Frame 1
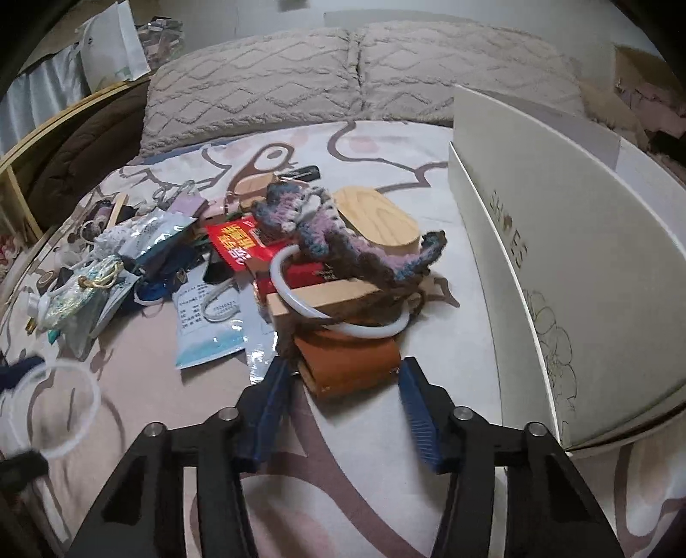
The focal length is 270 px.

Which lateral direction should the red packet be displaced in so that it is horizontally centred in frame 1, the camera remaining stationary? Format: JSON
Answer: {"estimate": "right"}
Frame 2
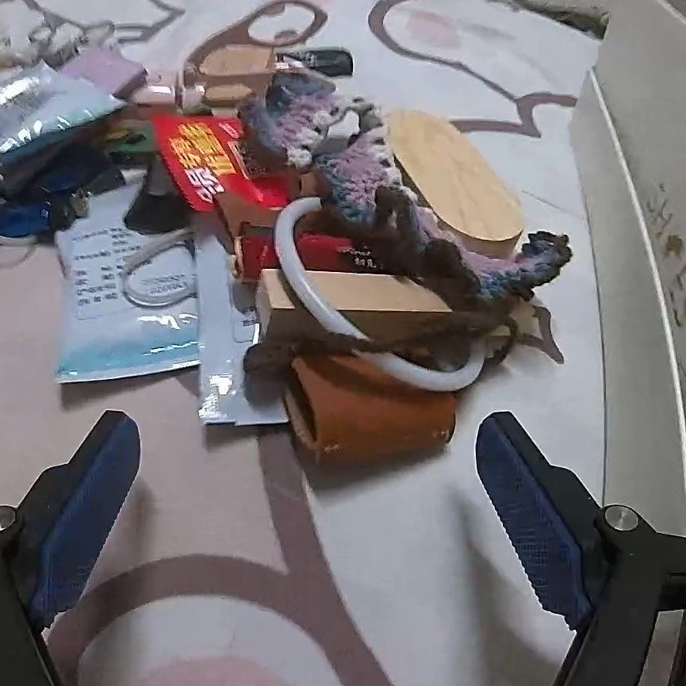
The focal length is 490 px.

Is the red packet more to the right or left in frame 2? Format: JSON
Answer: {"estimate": "left"}
